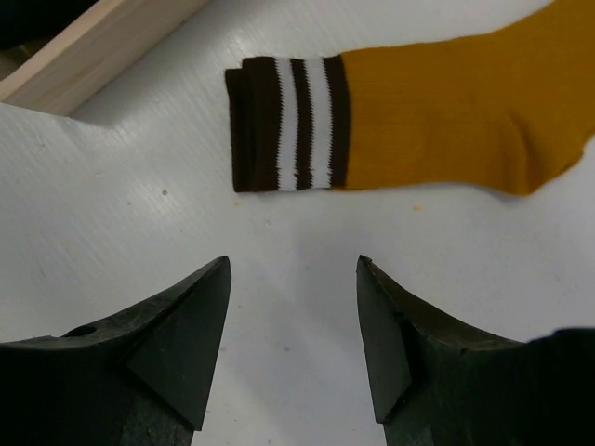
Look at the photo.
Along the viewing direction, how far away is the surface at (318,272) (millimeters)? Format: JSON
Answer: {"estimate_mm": 224}
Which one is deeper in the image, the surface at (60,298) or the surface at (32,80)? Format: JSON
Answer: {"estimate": "surface at (60,298)"}
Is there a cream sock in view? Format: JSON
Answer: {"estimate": false}
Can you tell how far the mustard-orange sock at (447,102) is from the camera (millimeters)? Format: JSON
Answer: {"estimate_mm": 203}
